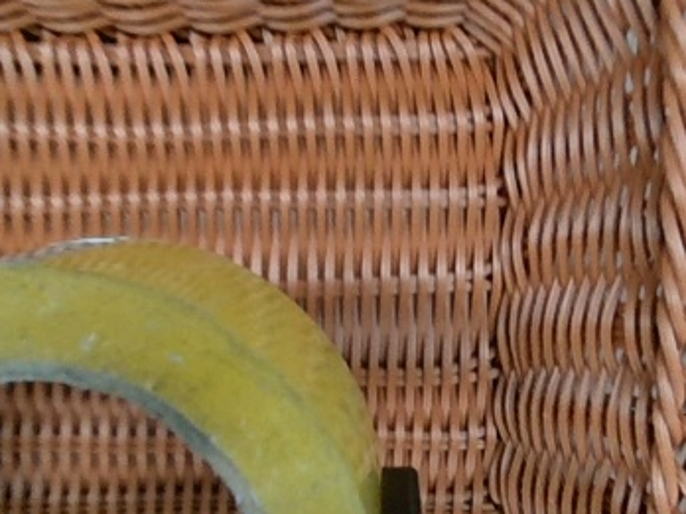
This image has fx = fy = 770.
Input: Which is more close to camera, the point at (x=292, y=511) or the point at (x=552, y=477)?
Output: The point at (x=292, y=511).
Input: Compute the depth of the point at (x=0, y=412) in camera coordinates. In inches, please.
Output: Roughly 8.6 inches.
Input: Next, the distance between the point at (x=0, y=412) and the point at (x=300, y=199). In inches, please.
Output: Roughly 4.0 inches.
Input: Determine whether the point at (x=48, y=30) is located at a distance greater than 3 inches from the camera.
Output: Yes.
